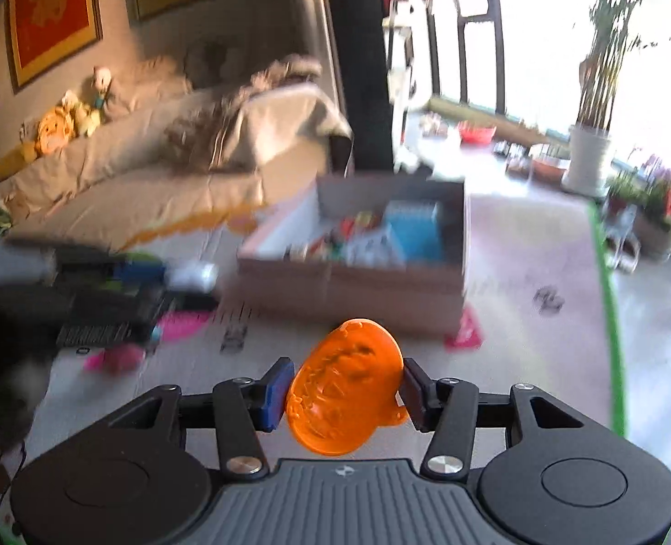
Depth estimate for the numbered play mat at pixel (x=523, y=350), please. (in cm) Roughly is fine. 24 cm.
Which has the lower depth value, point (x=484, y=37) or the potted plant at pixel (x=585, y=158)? The potted plant at pixel (x=585, y=158).
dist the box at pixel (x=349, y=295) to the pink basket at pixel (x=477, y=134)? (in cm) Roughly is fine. 263 cm.
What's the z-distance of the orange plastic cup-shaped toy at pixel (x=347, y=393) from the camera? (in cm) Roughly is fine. 12 cm.
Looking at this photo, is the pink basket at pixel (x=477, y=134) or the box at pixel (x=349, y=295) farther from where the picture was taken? The pink basket.
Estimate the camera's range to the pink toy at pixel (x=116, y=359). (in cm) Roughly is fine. 29 cm.
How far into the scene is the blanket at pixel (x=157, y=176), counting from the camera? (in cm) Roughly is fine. 111 cm.
